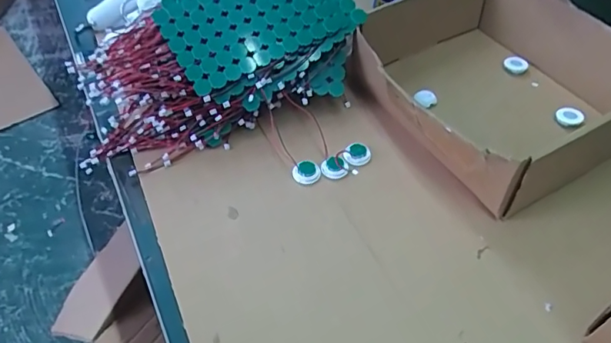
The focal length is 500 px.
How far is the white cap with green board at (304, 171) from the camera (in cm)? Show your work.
Opposite edges: (291, 172), (321, 172)
True size ≈ 2.4 cm
Size in pixels = 321 - 291 = 30 px
Depth = focal length · true size / size in pixels = 500 · 2.4 / 30 = 40.0 cm
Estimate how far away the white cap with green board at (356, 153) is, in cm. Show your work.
Opposite edges: (342, 154), (371, 154)
True size ≈ 2.5 cm
Size in pixels = 371 - 342 = 29 px
Depth = focal length · true size / size in pixels = 500 · 2.5 / 29 = 43.1 cm
